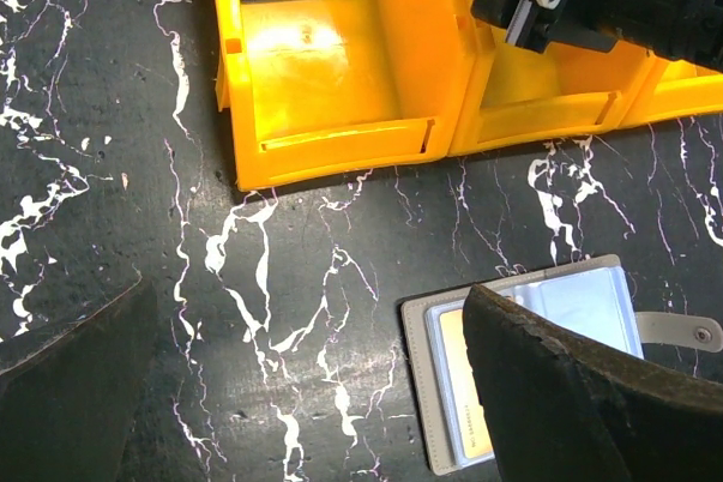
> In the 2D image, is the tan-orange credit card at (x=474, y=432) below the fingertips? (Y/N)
Y.
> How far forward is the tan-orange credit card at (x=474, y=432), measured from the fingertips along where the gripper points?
2.0 centimetres.
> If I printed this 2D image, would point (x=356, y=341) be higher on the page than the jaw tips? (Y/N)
N.
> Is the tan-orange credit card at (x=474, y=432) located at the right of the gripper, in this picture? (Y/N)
Y.
